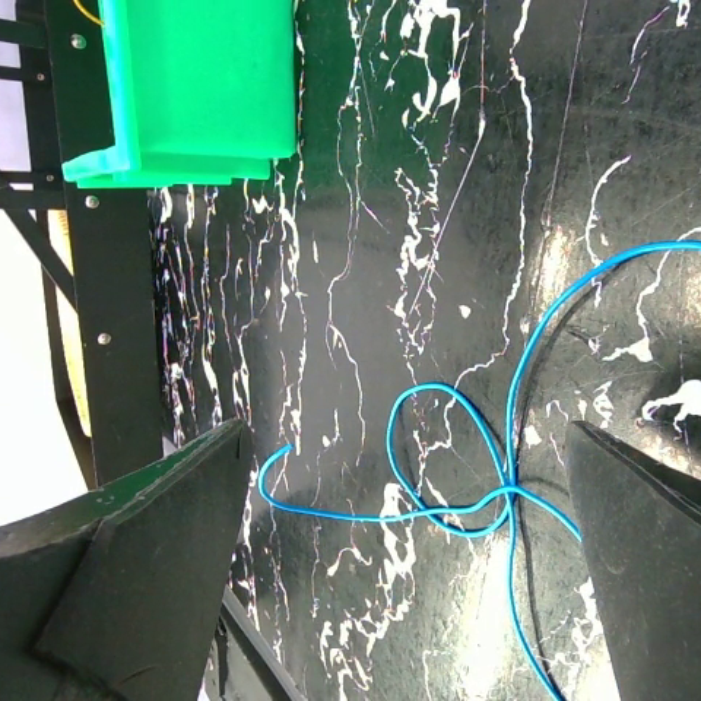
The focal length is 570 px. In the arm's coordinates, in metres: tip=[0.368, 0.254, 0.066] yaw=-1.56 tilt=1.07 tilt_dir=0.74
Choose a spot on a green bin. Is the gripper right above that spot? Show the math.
Green bin: pixel (200, 72)
Spot straight below the gripper: (537, 400)
Gap right in the picture ≈ -0.132 m
Gap up in the picture ≈ 0.120 m
Picture right, in the arm's axes = (cos(yaw), sin(yaw)) = (cos(-1.56), sin(-1.56)) = (0.011, -1.000)
Picture up, in the arm's axes = (-sin(yaw), cos(yaw)) = (1.000, 0.011)
Move = gap right · picture right + gap up · picture up = -0.132 · (0.011, -1.000) + 0.120 · (1.000, 0.011) = (0.119, 0.133) m
New position = tip + move = (0.368, 0.254) + (0.119, 0.133) = (0.487, 0.387) m
Distance to move = √(0.119² + 0.133²) = 0.178 m
Lined up (within 0.02 m)? 0.178 ≥ 0.02, so no
